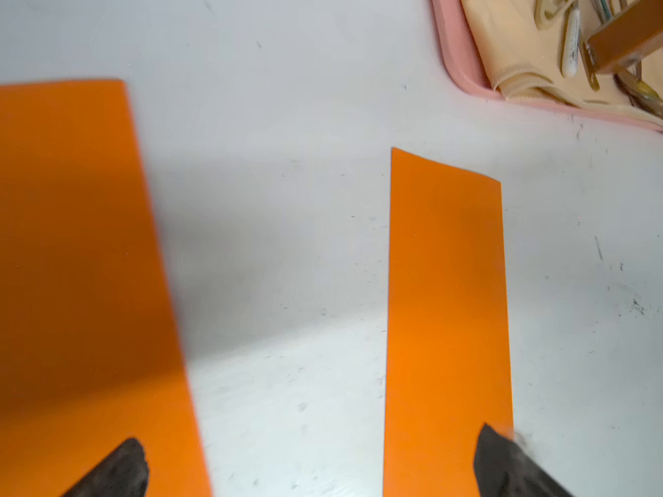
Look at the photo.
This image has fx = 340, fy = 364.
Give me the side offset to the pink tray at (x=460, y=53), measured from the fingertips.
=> Right by 127mm
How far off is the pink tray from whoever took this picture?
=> 290mm
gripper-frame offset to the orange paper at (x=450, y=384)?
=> Right by 92mm; down by 84mm; forward by 105mm
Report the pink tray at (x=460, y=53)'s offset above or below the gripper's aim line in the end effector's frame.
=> Up by 104mm
